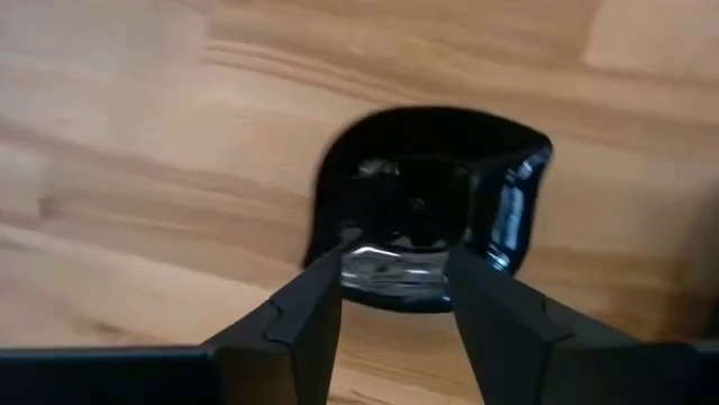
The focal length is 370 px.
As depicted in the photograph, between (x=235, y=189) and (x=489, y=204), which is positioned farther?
(x=235, y=189)

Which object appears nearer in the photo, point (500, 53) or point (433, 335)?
point (500, 53)

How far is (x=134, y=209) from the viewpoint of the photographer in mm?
196

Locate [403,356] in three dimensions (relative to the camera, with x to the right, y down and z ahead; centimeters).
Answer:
(1.9, 8.0, 18.8)

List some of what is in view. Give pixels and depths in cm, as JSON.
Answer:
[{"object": "black squarish plate", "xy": [433, 192], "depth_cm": 15.5}]

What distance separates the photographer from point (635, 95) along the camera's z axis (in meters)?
0.156

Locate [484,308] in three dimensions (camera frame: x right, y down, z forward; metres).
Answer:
(0.026, 0.024, 0.081)

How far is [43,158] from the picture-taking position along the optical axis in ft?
0.651

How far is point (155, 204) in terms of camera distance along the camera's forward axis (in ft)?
0.637

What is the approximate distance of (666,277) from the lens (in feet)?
0.539

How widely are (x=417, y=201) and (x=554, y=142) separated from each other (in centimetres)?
6.9

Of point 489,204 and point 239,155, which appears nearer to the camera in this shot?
point 489,204

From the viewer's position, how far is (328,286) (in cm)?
8.1

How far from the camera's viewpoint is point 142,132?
0.621ft

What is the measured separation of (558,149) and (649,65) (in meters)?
0.049

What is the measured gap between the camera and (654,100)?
0.509 ft

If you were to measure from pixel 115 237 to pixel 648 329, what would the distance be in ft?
0.908

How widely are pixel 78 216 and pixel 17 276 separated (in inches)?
2.25
